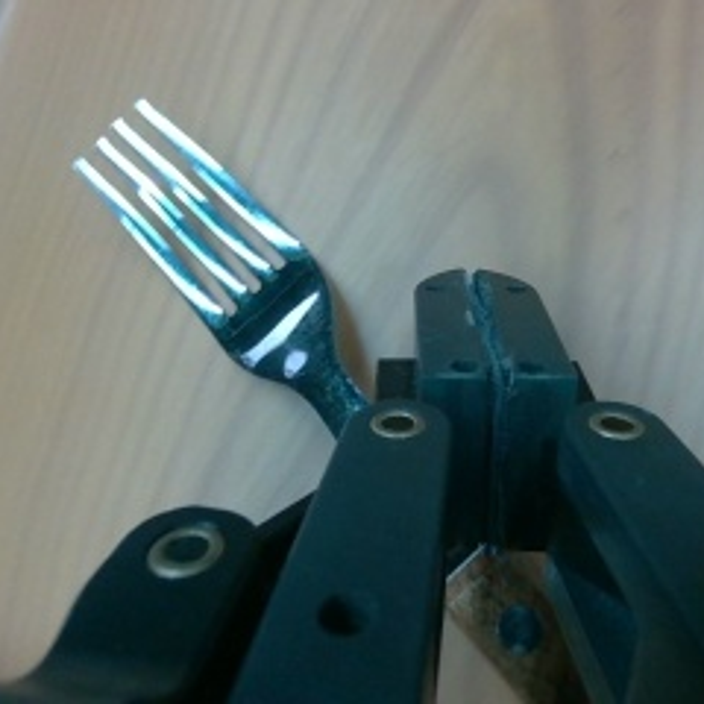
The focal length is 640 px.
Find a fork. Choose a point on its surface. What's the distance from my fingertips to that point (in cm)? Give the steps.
Where the fingertips would meet: pixel (485, 363), depth ≈ 11.2 cm
Fork: pixel (262, 306), depth ≈ 12.4 cm
Ahead = object depth - fingertip depth = 12.4 - 11.2 = 1.2 cm
Right of the fingertips ≈ -4.2 cm
Down from the fingertips ≈ -1.1 cm
Distance = sqrt(ahead^2 + right^2 + down^2) = sqrt(1.2^2 + (-4.2)^2 + (-1.1)^2) = 4.5 cm
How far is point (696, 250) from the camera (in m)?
0.108
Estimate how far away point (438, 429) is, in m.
0.076
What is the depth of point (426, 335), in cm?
9.1
